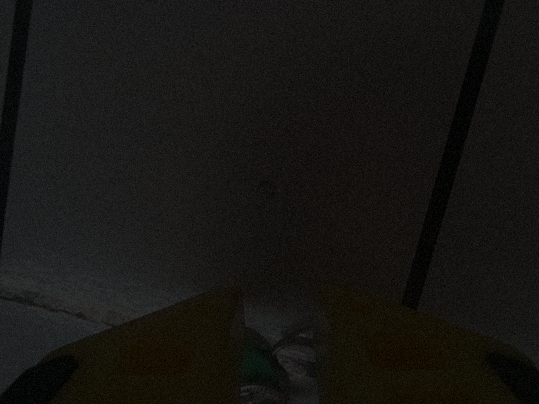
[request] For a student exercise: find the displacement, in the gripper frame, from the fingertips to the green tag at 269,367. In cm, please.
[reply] left: 0.2, down: 2.4, forward: 0.5
